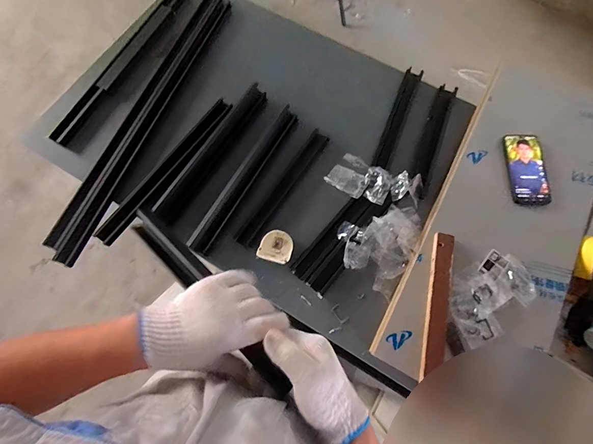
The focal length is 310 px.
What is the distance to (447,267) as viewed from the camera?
59.1cm

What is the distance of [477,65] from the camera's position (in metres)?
1.91

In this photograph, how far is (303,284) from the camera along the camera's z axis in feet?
2.09

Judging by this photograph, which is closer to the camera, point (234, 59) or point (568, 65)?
point (234, 59)

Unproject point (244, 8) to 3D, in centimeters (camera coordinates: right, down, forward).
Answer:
(-13.9, -56.7, 82.5)

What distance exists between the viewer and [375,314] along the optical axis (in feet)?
2.06

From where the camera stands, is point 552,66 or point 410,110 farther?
point 552,66

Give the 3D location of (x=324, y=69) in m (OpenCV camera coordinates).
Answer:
(0.072, -0.388, 0.790)

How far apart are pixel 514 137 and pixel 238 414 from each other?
750 millimetres

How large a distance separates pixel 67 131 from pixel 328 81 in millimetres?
668

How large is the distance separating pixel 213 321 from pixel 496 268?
1.818 ft

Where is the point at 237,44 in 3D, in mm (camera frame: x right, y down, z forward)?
(-153, -463, 810)

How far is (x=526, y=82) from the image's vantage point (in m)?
1.55

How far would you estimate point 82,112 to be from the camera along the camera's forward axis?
0.78 m

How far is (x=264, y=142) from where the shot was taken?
705 millimetres

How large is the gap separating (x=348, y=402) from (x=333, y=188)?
17.96 inches

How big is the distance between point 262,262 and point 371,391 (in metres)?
0.90

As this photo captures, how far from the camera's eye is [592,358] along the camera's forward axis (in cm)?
62.8

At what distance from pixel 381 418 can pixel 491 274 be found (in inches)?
33.35

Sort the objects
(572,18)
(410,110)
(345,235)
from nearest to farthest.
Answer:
(345,235) < (410,110) < (572,18)

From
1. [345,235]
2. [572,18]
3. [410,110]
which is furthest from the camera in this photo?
[572,18]

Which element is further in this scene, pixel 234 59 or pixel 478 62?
pixel 478 62

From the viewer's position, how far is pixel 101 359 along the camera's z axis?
0.33m
